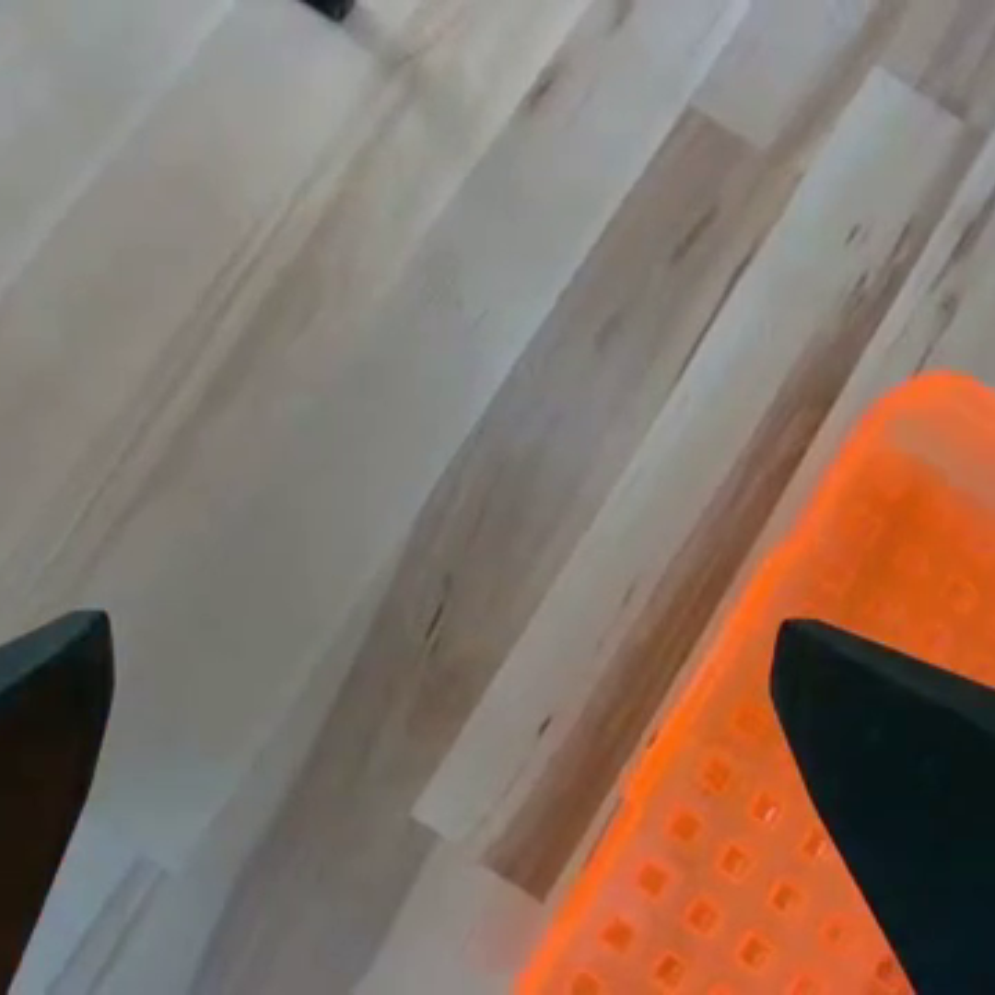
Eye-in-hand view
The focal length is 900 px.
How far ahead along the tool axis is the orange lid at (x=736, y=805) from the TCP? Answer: 0.109 m.
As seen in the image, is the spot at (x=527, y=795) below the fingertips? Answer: Yes.
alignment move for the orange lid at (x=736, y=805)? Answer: Right 0.088 m / down 0.107 m.
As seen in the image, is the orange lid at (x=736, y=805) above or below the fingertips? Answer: Below.
